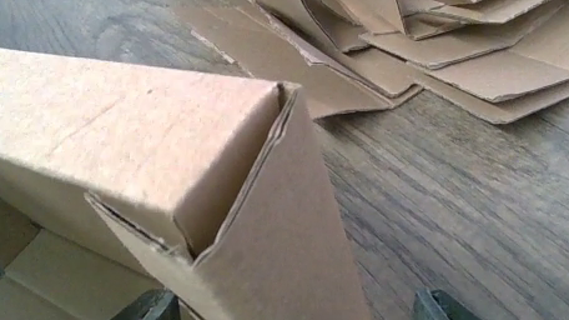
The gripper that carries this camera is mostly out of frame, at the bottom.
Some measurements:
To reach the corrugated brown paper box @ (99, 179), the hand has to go left.
